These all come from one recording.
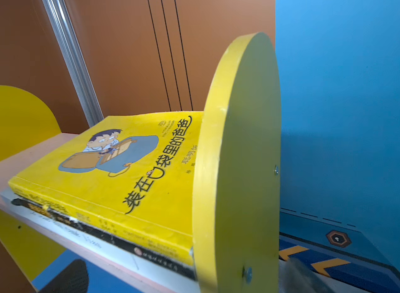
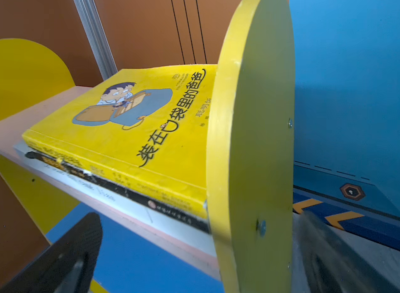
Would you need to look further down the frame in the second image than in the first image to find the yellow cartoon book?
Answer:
no
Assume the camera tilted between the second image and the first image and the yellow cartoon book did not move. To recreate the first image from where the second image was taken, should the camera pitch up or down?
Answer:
up
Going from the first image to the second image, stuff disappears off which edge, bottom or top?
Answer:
top
